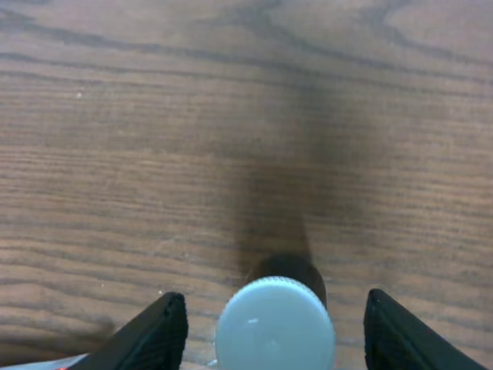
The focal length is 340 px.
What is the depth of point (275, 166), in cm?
21.2
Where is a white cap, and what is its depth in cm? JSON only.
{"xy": [275, 333], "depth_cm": 7.8}
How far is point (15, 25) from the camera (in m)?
0.258
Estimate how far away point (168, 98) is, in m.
0.231
